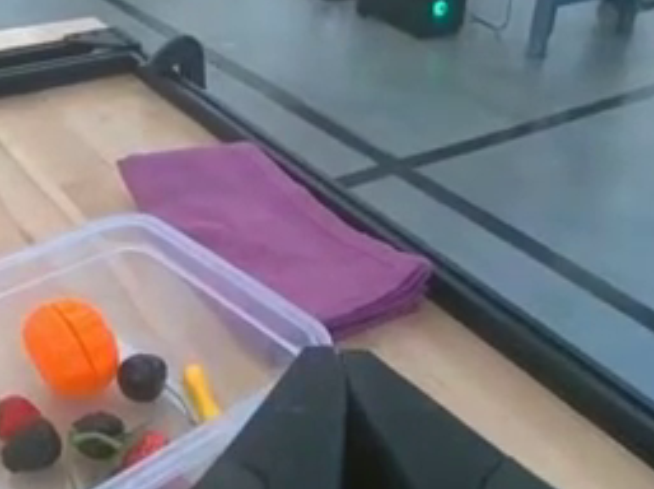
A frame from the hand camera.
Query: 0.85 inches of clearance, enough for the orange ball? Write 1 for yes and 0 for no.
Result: 0
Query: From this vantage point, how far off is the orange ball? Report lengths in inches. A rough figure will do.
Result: Maybe 16 inches.
